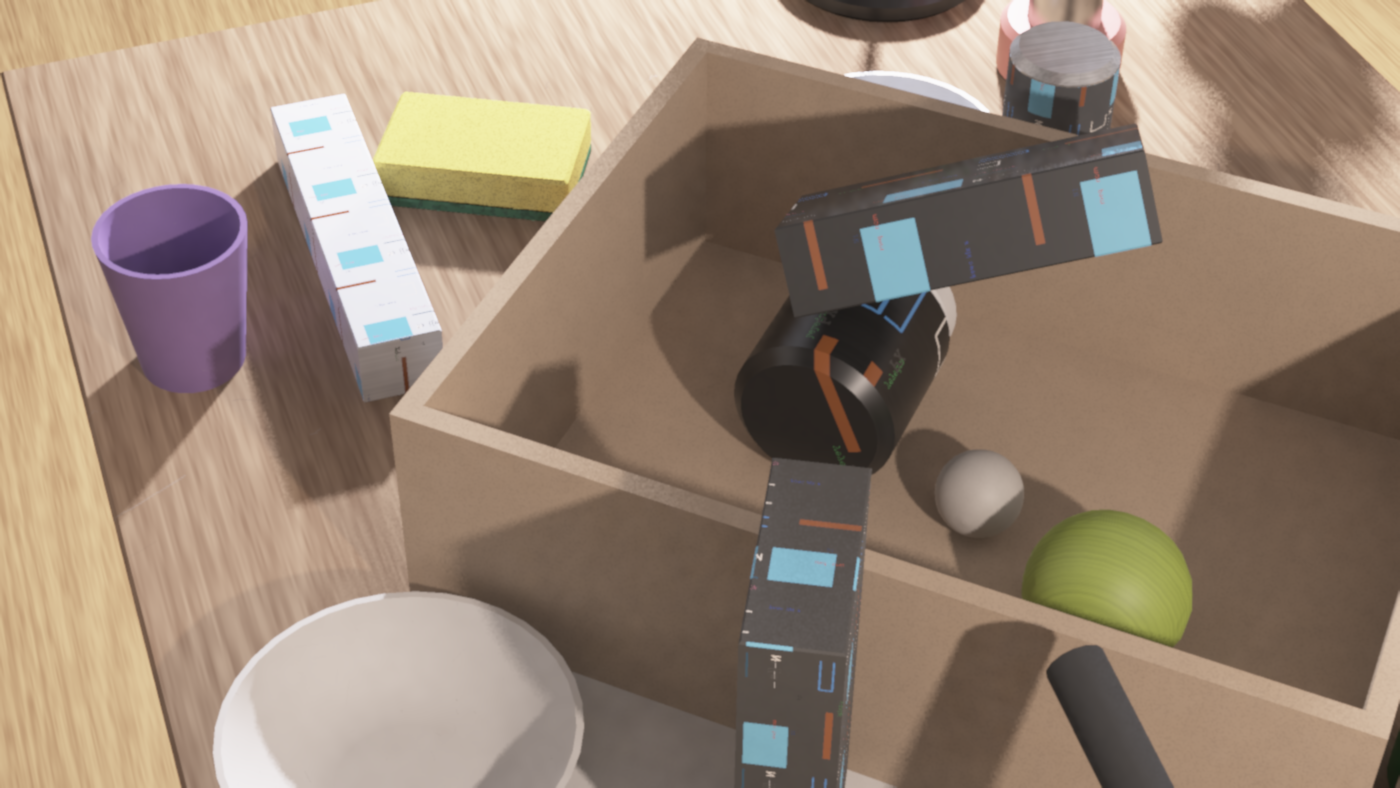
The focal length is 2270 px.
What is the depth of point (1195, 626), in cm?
98.6
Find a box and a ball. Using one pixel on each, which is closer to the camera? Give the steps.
Box: pixel (356, 246), depth ≈ 112.5 cm
Ball: pixel (979, 493), depth ≈ 99.8 cm
Compare the depths: 99.8 < 112.5
Answer: ball
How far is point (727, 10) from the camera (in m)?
1.35
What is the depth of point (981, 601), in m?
0.84
